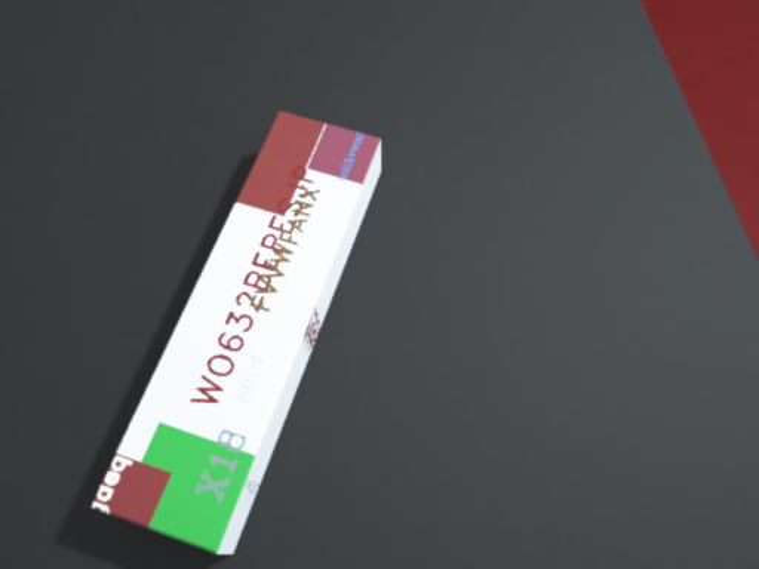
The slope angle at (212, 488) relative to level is 0 degrees.
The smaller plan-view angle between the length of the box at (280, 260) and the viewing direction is 19 degrees.
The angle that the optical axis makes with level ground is 67 degrees.
